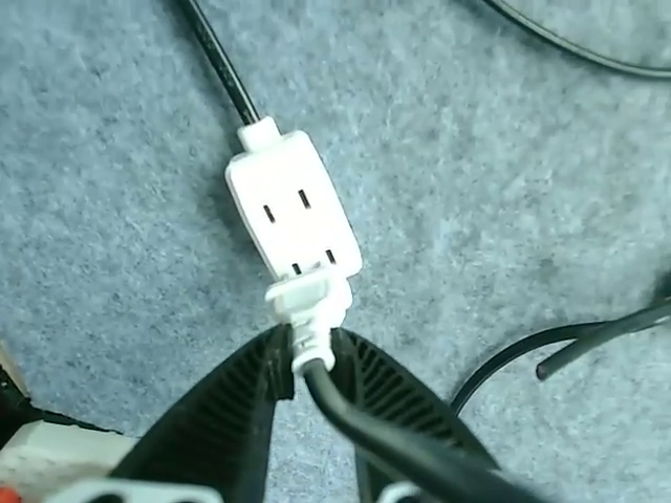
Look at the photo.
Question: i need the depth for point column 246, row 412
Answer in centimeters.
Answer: 9.4 cm

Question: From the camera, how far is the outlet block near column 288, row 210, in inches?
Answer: 5.8 in

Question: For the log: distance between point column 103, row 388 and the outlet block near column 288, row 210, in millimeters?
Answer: 114 mm

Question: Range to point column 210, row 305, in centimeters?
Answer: 17.9 cm

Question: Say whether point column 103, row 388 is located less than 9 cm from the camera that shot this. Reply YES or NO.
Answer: NO

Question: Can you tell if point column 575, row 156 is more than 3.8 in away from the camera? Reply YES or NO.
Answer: YES

